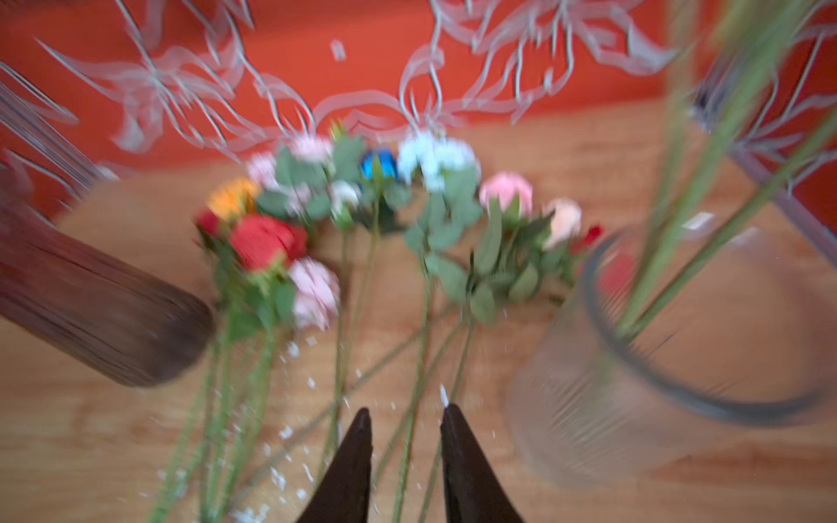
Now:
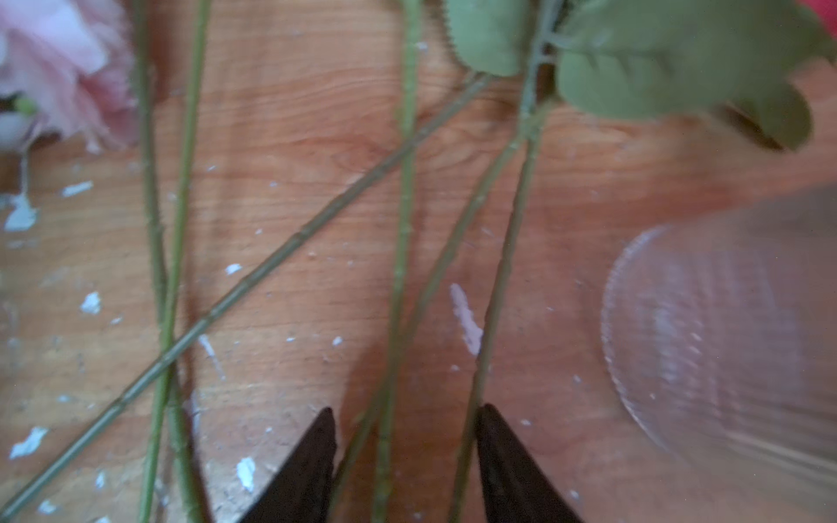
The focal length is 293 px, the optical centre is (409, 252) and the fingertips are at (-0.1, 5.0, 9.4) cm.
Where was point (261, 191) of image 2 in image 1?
[370, 343]
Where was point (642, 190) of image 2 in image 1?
[528, 349]
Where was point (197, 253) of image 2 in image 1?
[348, 366]
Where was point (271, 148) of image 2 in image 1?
[376, 327]
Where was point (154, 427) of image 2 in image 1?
[327, 433]
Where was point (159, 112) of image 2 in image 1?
[341, 314]
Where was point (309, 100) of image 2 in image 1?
[391, 309]
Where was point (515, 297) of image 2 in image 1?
[467, 394]
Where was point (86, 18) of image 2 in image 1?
[329, 287]
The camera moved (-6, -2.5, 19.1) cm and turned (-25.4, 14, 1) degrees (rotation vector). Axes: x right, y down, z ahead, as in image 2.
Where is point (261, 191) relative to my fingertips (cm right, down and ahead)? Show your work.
Match in image 1: (370, 343)
Lens distortion: small, but non-square pixels can throw off triangulation
Estimated depth ~ 11.9 cm
Right of the camera ~ -6.0 cm
Down from the camera ~ -2.3 cm
From the fingertips = (right, down, depth) - fingertips = (-6.0, -2.3, 11.9) - (-0.1, 5.0, 9.4) = (-5.9, -7.3, 2.5) cm
Between the fingers? no
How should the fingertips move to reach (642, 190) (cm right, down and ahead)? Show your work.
Match in image 1: (528, 349)
Lens distortion: small
Corrected for the turn = (528, 349) rotated by (25.4, -14, -1) degrees = (447, 212)
Parallax in x = 447 - 642 = -195 px
Pixels from centre = 447 - 409 = 38 px
Depth = (focal length * move right - pixels from centre * move ahead) / parallax = (293 * (-6) - 38 * 19.1) / (-195) = (-1758 - 725.8) / (-195) = -2483.8 / (-195) = 12.7 cm
Right of the camera = (x - centre x) * depth / focal length = (642 - 409) * 12.7 / 293 = 10.1 cm
Down from the camera = (y - centre y) * depth / focal length = (190 - 252) * 12.7 / 293 = -2.7 cm
From the fingertips = (right, down, depth) - fingertips = (10.1, -2.7, 12.7) - (-0.1, 5.0, 9.4) = (10.2, -7.7, 3.3) cm
Between the fingers? no
